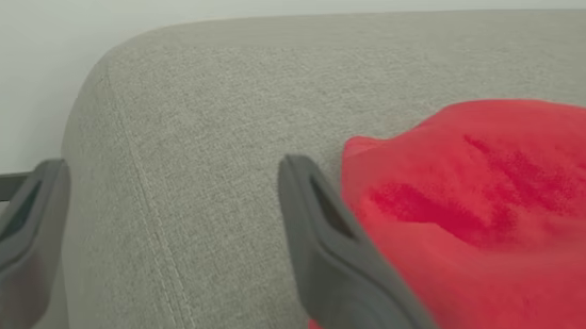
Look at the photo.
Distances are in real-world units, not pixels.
| line length pixel [185, 11] to pixel [269, 38] | 28 centimetres |
| range to pixel [185, 11] | 64 centimetres |
| deeper object, pixel [583, 64] vs pixel [143, 19] | pixel [143, 19] |
| pixel [243, 262]/pixel [583, 263] farther from lens | pixel [243, 262] |
| pixel [269, 38] depth value | 40 centimetres |
